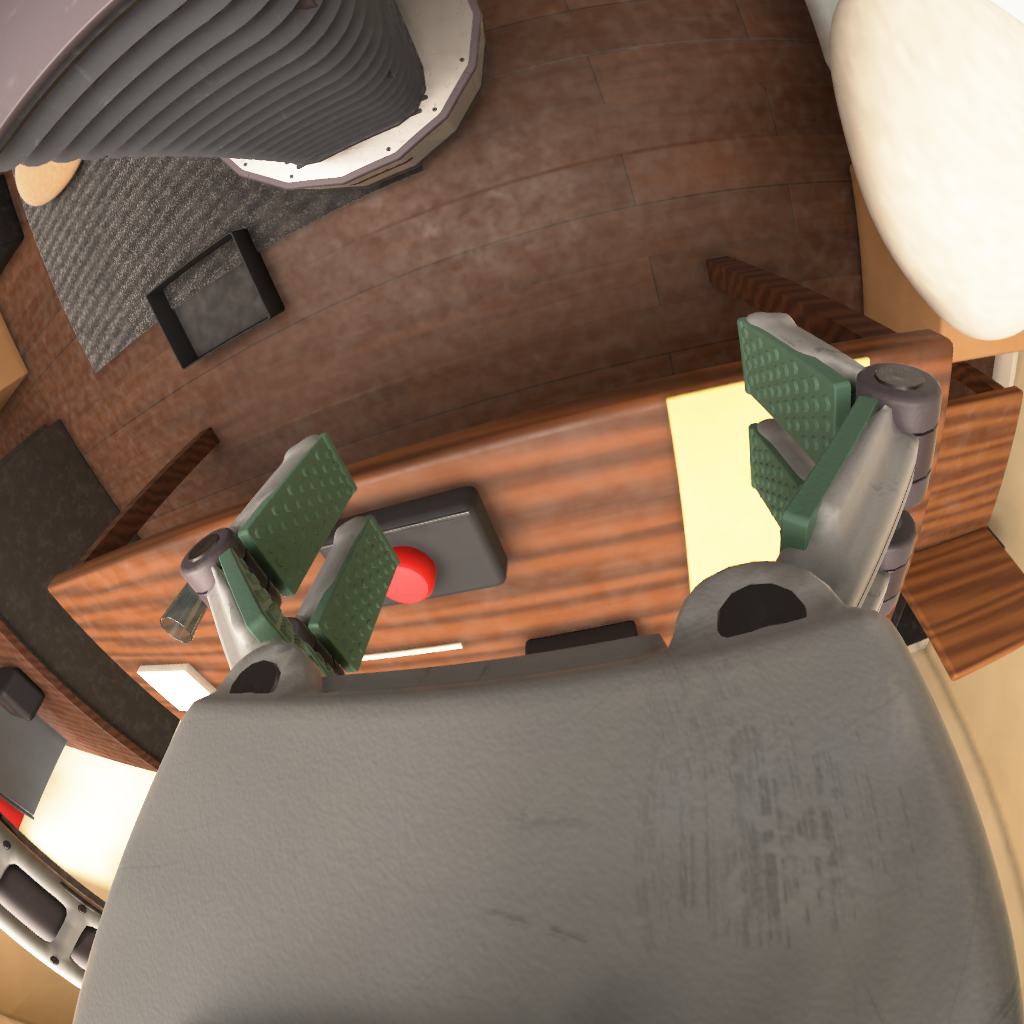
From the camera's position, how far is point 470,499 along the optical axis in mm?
487

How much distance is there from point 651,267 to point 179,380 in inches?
55.60

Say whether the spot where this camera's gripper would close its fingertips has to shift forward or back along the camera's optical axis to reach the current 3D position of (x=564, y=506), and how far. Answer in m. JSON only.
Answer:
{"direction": "forward", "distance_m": 0.399}

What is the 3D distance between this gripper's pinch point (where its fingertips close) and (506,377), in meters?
1.134

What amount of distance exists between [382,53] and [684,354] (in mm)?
989

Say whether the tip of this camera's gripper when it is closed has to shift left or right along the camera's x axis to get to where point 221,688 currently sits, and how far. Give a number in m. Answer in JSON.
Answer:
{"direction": "left", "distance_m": 0.047}

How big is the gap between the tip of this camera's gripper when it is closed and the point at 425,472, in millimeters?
394

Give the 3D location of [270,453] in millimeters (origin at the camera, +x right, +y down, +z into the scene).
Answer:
(-765, -185, 1374)

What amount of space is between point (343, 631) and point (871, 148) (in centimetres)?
66.2

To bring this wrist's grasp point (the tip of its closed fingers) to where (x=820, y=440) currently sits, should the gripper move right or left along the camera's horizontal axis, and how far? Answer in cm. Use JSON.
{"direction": "right", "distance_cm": 4.7}

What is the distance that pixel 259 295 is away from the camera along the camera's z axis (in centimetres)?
98.9

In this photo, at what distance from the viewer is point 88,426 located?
1.311 m

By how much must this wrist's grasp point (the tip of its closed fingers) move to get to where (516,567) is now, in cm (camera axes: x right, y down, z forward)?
(-0.3, 8.4, 45.7)

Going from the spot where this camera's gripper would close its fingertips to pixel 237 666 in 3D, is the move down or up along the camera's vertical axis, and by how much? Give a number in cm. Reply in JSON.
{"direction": "down", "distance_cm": 3.6}

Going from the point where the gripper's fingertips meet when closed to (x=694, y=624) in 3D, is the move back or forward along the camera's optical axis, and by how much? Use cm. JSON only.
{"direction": "back", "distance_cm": 8.9}

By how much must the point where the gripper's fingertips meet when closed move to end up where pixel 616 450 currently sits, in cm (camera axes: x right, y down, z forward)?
(9.9, -4.8, 35.3)

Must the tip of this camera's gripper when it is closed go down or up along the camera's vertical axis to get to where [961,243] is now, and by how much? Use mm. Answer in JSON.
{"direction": "up", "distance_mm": 293}

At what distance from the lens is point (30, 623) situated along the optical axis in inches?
40.58

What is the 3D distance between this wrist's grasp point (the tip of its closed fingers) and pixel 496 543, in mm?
405

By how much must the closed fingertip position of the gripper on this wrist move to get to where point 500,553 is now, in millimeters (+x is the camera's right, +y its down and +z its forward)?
(-22, 62, 408)
